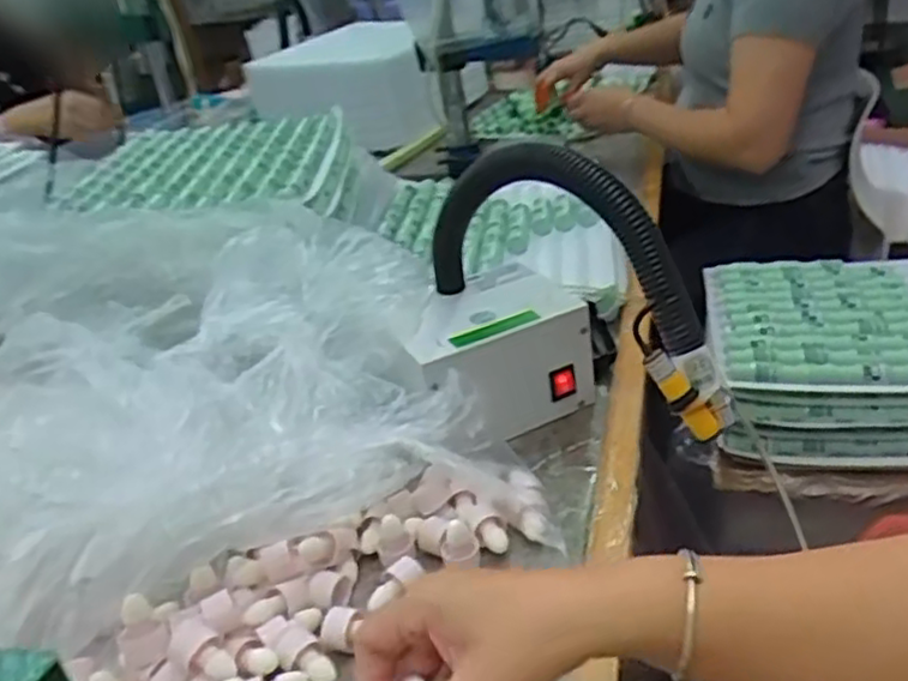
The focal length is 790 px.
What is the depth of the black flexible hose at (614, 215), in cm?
61.0
